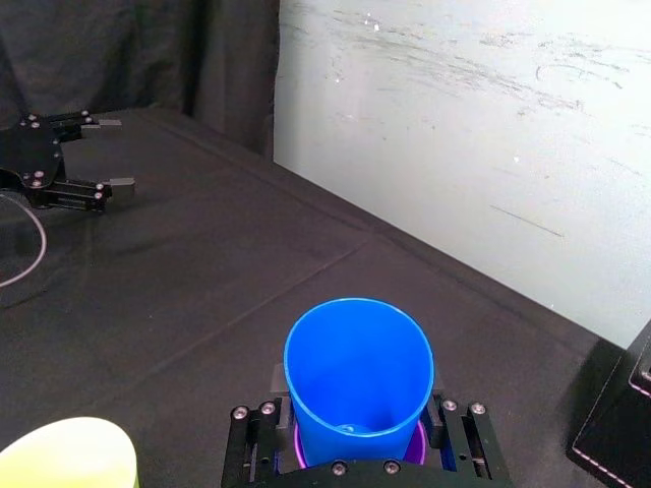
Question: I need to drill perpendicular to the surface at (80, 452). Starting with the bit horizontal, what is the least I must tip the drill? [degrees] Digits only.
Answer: 10

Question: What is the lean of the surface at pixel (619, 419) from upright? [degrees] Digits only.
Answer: 0

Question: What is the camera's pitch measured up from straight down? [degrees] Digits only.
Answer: 55

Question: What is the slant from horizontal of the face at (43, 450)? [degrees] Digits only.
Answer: 76

